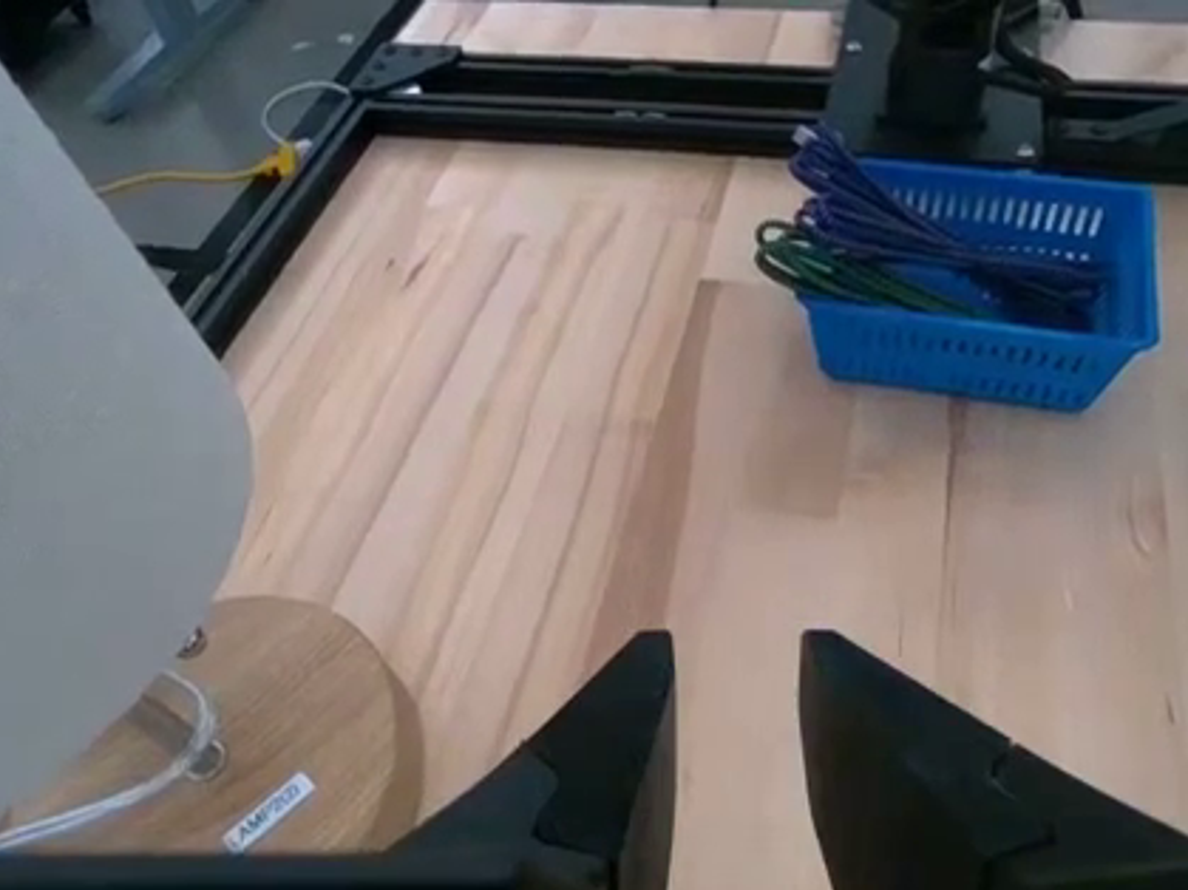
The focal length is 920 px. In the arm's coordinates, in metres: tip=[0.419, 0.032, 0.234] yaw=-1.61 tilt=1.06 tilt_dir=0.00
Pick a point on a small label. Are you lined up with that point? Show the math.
Small label: pixel (267, 817)
Where the gripper would land if lowered straight down: below the image
Gap right in the image ≈ -0.161 m
Gap up in the image ≈ 0.069 m
Image right, in the arm's axes = (cos(yaw), sin(yaw)) = (cos(-1.61), sin(-1.61)) = (-0.039, -0.999)
Image up, in the arm's axes = (-sin(yaw), cos(yaw)) = (0.999, -0.039)
Move = gap right × image right + gap up × image up = -0.161 × (-0.039, -0.999) + 0.069 × (0.999, -0.039) = (0.075, 0.158) m
Goal = tip + move = (0.419, 0.032) + (0.075, 0.158) = (0.494, 0.190) m
Length of the move = √(0.075² + 0.158²) = 0.175 m
Lined up (within 0.02 m)? 0.175 ≥ 0.02, so no
